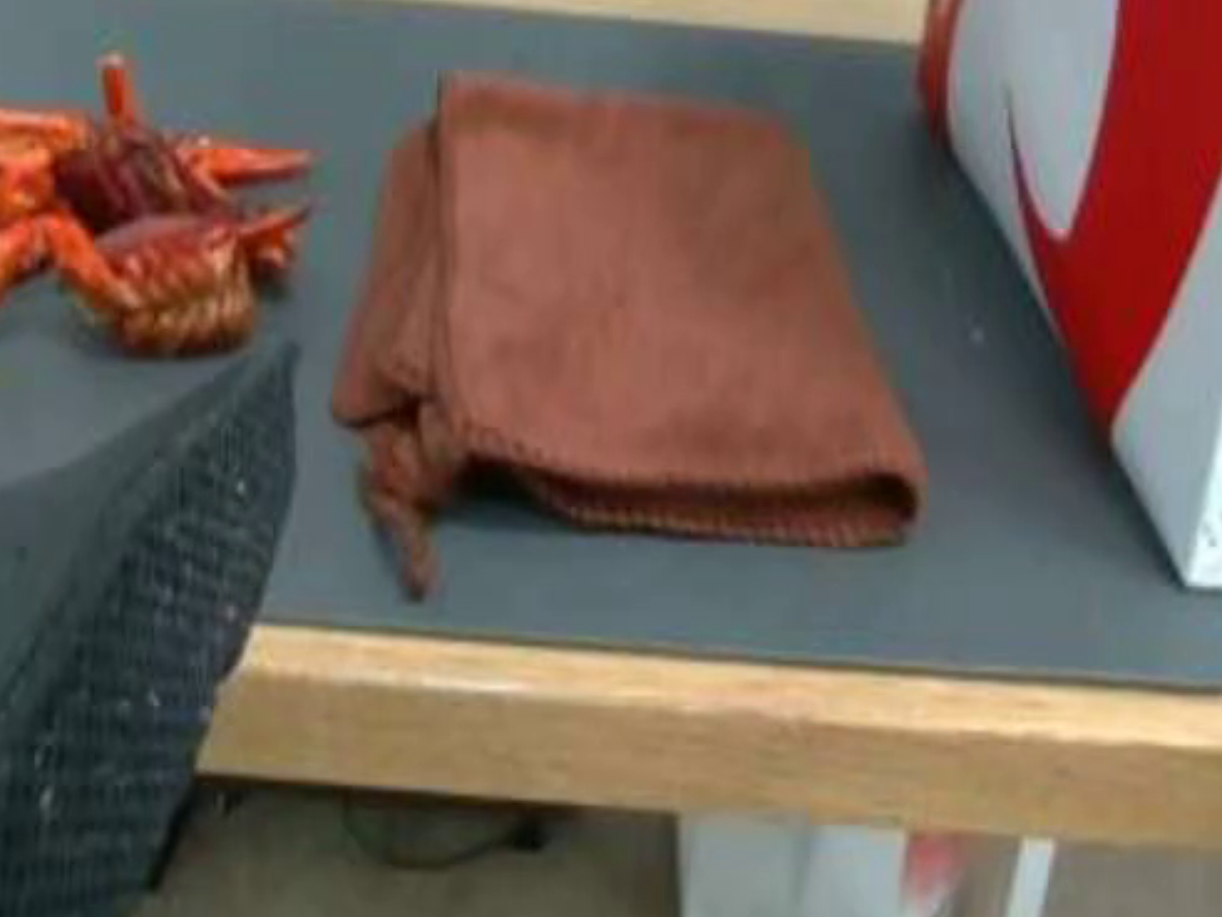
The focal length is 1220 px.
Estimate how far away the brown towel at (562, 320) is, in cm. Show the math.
Actual size ≈ 14.4 cm
Edge pixels: (347, 343), (850, 290)
Size in the image = √((850 - 347)² + (343 - 290)²) = 506 px
Distance from the camera = focal length × actual size / size in the image = 1220 × 14.4 / 506 = 34.7 cm
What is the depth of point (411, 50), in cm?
54.1
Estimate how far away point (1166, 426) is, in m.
0.292
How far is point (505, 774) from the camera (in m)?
0.252
